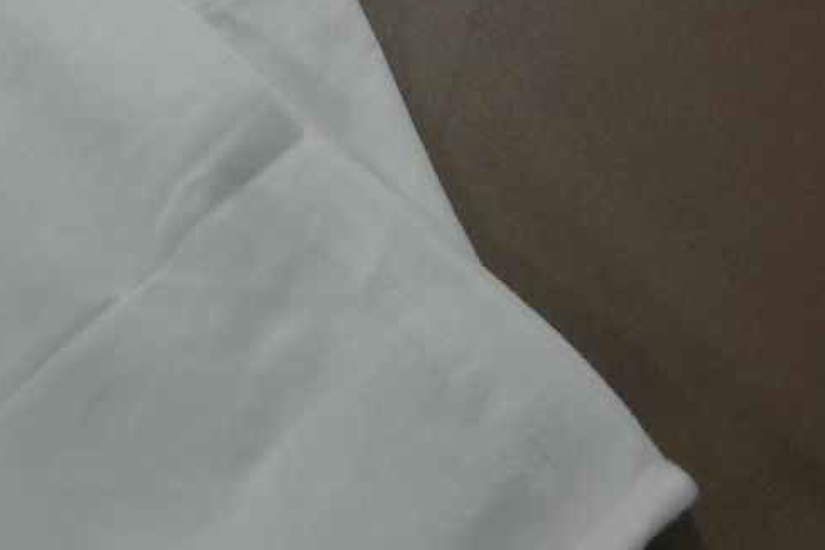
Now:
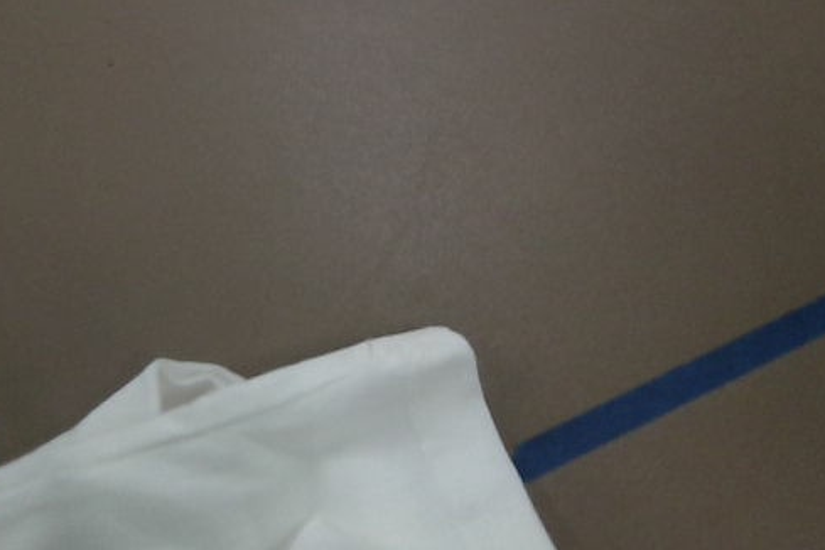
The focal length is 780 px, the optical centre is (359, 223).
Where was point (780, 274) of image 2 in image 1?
out of view
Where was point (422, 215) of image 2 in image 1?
out of view
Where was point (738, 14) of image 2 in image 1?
out of view
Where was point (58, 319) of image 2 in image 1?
out of view
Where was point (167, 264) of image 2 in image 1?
out of view
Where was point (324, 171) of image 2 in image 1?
out of view
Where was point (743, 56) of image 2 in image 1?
out of view
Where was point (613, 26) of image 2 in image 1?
out of view
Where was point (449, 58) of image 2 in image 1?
out of view
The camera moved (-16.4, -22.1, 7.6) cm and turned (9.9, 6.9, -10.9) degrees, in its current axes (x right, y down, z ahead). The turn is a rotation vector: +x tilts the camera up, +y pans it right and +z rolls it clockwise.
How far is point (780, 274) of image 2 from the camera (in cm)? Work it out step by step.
Match in image 1: out of view, so can't triangulate
Depth ≈ 23.9 cm
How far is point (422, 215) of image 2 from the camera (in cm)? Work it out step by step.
Match in image 1: out of view, so can't triangulate
Depth ≈ 25.4 cm
